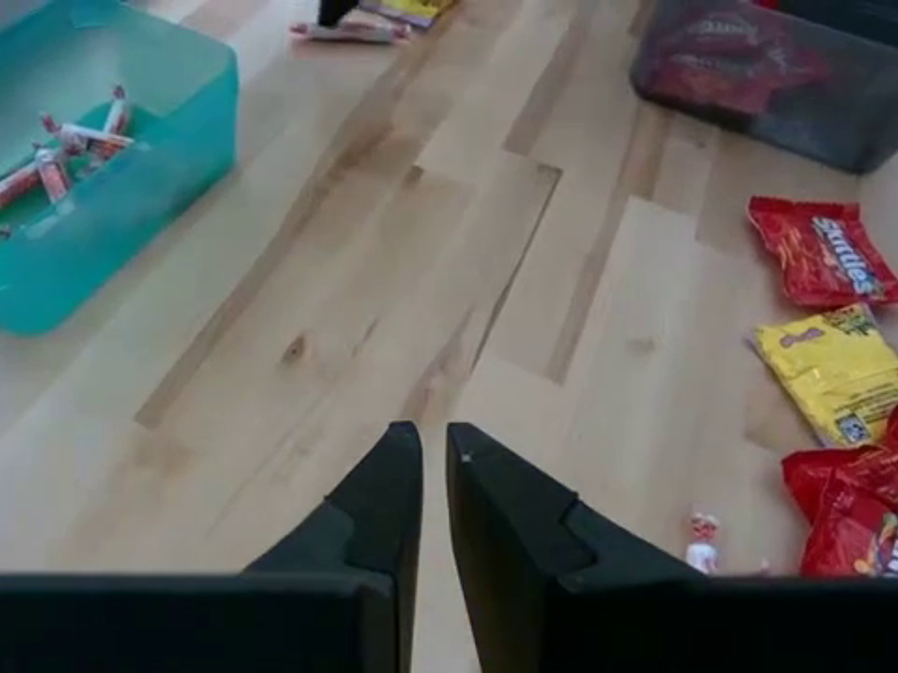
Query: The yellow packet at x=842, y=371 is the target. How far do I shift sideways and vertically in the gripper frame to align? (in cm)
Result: right: 21.9, down: 6.0
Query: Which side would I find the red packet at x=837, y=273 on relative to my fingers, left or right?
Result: right
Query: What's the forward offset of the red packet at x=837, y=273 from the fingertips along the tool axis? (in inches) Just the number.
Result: 9.5
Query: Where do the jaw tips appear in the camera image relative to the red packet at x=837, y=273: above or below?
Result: below
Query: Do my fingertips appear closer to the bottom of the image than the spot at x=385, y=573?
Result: no
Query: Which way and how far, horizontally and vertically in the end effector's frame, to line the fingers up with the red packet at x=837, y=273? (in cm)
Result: right: 25.1, down: 2.5
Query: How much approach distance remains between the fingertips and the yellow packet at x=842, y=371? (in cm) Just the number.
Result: 17.9
